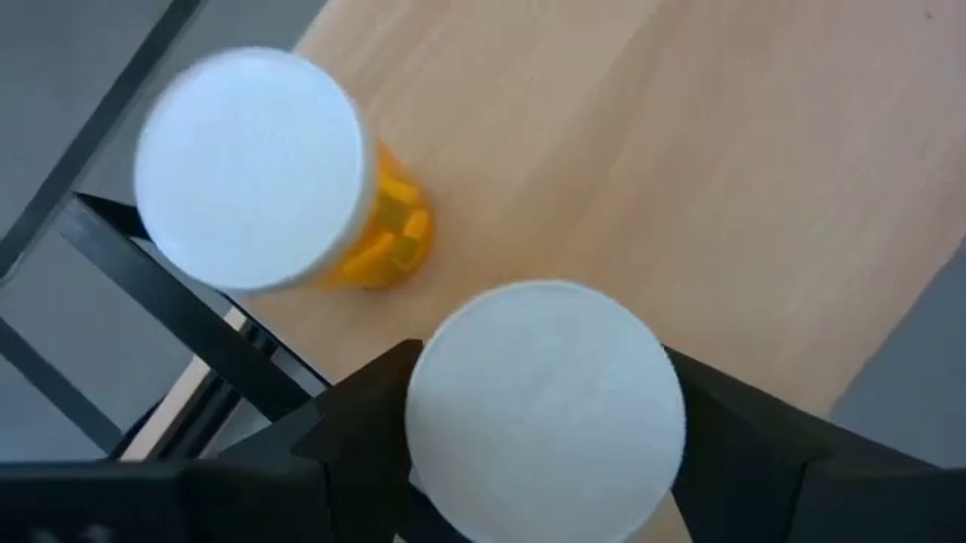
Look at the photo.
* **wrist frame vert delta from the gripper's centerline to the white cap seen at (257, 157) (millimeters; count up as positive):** 46
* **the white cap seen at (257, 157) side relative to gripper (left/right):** left
